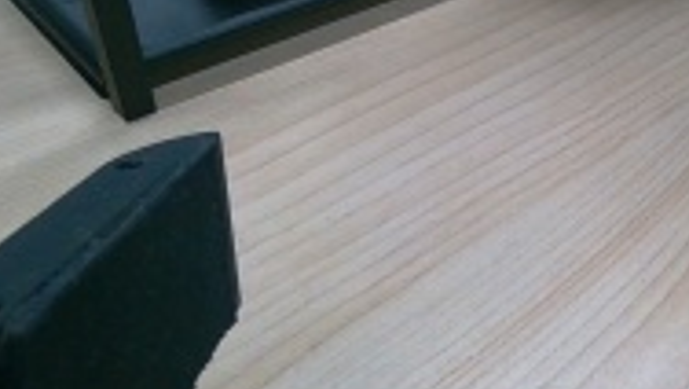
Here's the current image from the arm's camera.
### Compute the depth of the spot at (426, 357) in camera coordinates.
I'd say 20cm.

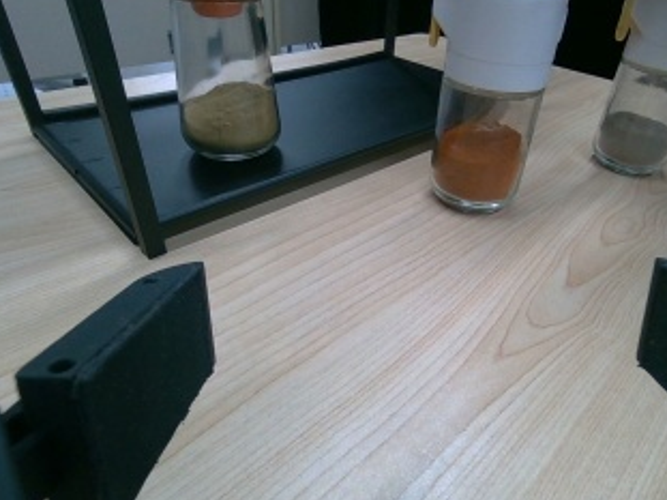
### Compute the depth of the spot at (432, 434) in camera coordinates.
I'd say 18cm.

